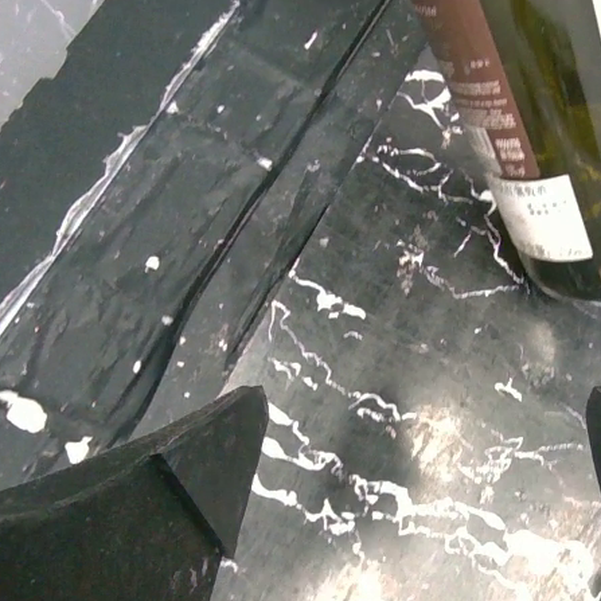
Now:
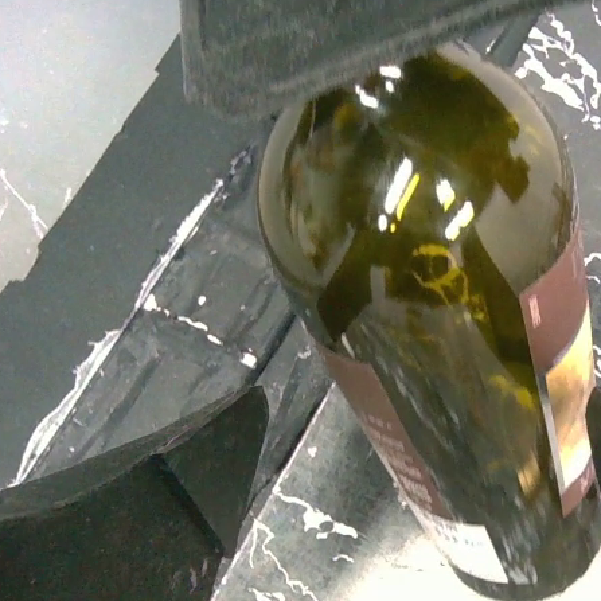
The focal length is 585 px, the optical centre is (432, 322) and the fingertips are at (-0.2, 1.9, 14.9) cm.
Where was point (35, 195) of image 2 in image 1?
[62, 3]
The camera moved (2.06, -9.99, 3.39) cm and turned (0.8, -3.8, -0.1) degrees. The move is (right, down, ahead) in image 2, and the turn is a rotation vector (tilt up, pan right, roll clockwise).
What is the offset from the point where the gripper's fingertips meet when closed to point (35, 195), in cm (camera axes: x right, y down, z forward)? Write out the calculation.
In image 1: (62, 3)
Lens distortion: small
With the camera's turn undone = (62, 3) rotated by (-0.8, 3.8, 0.1) degrees = (117, 25)
Parallax in y = 25 - 195 = -170 px
Pixels from centre = 25 - 322 = -297 px
Depth = (focal length · move down - pixels from centre · move ahead) / parallax = (585 · (-9.99) - (-297) · 3.39) / (-170) = (-5844.15 - (-1006.83)) / (-170) = -4837.32 / (-170) = 28.5 cm
Right of the camera ≈ -19.6 cm
Down from the camera ≈ -6.2 cm
Offset = (right, down, depth) - fingertips = (-19.6, -6.2, 28.5) - (-0.2, 1.9, 14.9) = (-19.4, -8.1, 13.6) cm
Would closing now pinch that exact spot? no
